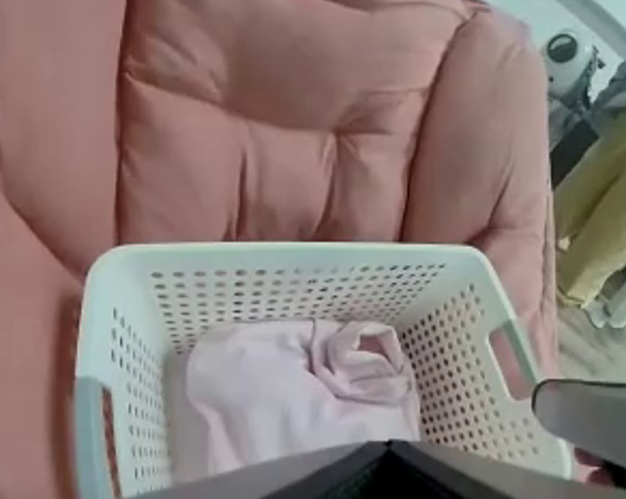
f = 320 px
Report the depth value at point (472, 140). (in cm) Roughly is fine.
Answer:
35
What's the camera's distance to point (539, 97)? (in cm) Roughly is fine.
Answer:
34
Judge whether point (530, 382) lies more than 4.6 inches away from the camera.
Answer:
yep
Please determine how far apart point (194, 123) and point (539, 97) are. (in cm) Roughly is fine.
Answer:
41
